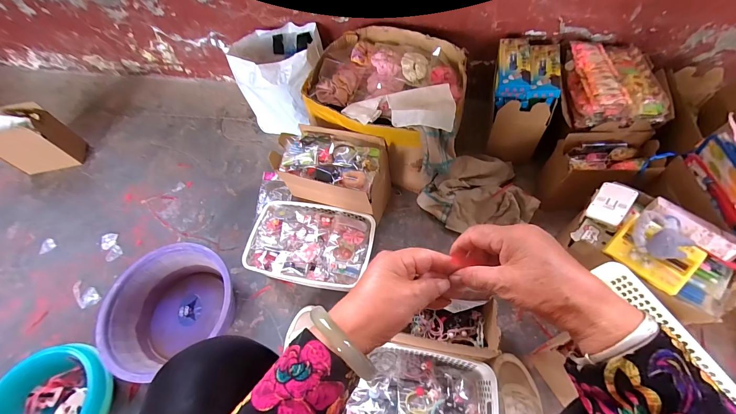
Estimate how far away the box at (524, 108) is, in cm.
86.2
